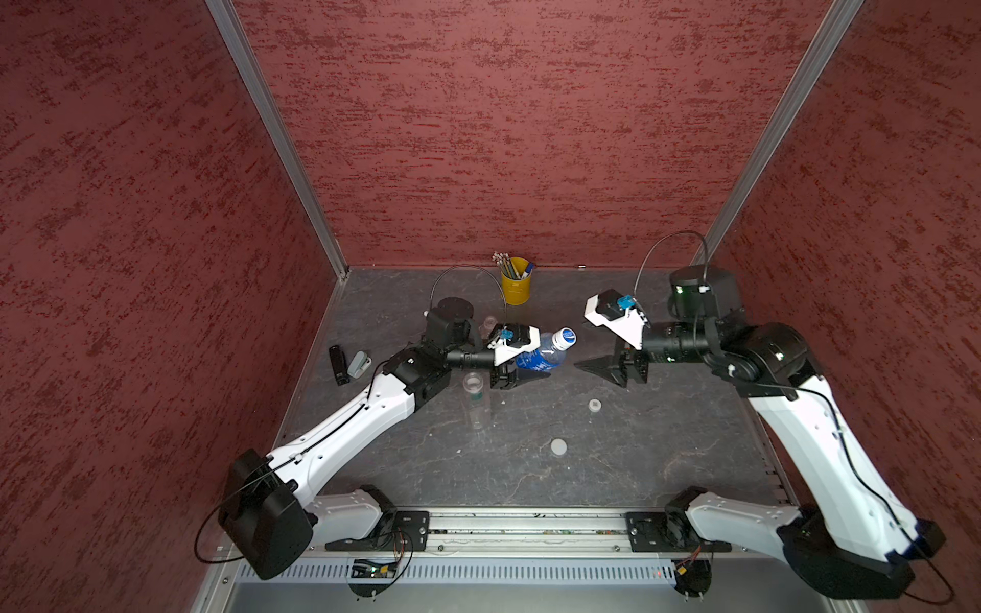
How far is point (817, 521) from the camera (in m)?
0.45
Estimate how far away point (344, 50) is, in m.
0.78
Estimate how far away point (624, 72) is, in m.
0.80
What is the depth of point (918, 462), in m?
0.60
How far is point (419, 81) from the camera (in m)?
0.82
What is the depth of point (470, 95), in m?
0.84
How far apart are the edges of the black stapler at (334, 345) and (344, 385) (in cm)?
11.2
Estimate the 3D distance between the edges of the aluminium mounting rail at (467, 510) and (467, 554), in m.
0.08
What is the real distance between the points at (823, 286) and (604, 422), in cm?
55.2
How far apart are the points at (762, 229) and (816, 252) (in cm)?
18.8
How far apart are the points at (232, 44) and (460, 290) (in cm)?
76.6
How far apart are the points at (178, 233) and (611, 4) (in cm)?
90.0
